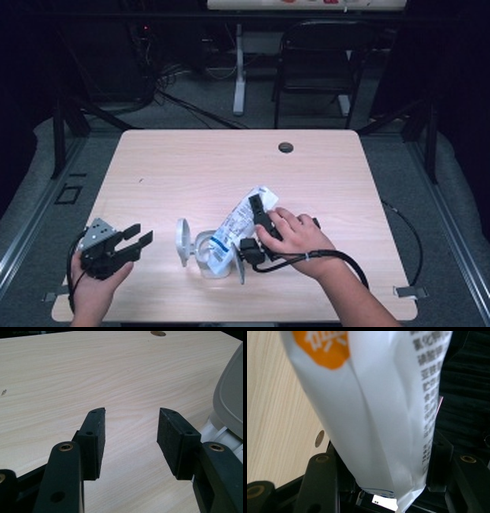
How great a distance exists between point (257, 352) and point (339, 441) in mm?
187

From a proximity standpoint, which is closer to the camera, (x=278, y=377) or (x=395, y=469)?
(x=395, y=469)

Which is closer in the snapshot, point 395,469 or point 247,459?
point 395,469

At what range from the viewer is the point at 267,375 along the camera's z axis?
20.9 centimetres

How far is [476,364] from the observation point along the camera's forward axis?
2.353 meters

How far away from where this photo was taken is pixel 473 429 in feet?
8.017

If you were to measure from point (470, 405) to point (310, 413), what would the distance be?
8.620 feet

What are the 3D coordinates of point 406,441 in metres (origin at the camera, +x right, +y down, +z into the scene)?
(0.014, 0.007, 0.061)

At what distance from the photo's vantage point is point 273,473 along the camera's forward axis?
0.288 metres

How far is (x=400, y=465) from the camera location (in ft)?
0.225

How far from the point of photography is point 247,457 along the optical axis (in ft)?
0.720

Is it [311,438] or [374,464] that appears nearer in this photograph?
[374,464]

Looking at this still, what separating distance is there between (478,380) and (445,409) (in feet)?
2.009

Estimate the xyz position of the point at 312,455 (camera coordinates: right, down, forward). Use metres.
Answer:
(-0.146, 0.089, 0.434)

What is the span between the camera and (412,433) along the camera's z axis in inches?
2.36

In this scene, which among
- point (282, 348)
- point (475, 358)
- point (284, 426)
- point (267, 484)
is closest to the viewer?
point (267, 484)

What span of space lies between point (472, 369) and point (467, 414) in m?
0.664

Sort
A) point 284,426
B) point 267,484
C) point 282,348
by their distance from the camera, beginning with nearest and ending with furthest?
point 267,484
point 282,348
point 284,426

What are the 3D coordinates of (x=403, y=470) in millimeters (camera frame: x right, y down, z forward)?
(15, 21, 70)

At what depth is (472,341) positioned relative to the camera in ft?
7.684

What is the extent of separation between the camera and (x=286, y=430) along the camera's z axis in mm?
285

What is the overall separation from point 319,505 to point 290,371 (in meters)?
0.244

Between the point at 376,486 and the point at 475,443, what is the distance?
2874mm
